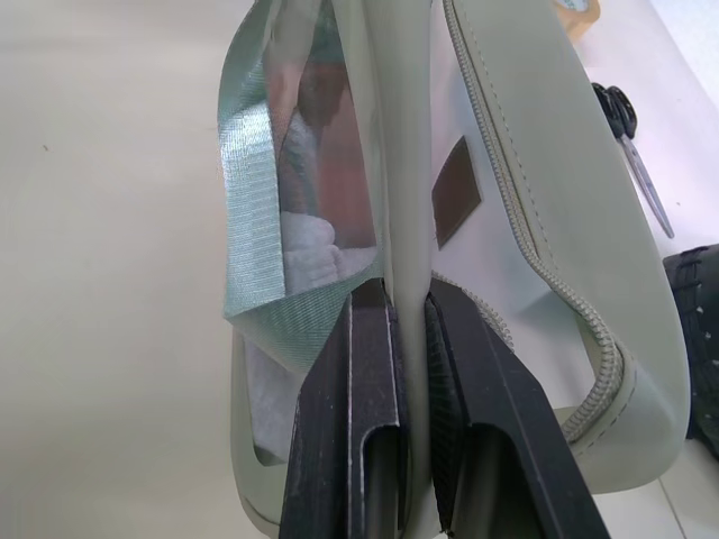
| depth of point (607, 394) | 3.2 in |
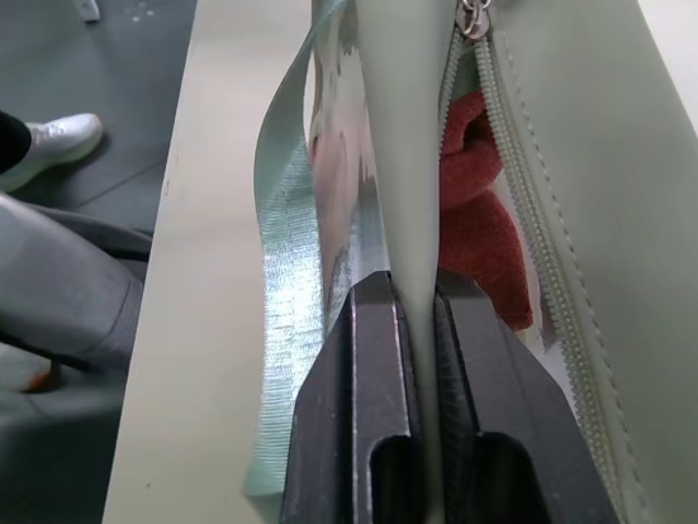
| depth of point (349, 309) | 2.9 in |
